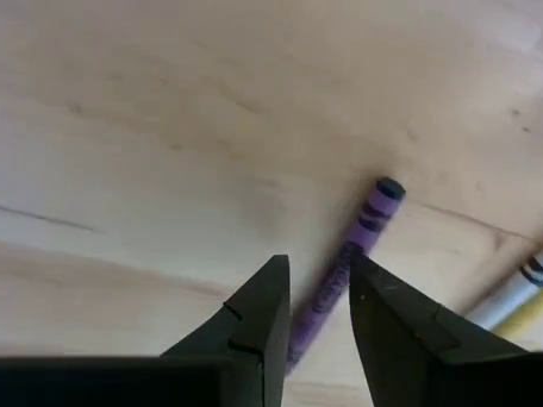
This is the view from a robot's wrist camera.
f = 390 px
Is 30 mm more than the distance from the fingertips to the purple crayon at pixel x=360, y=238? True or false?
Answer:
true
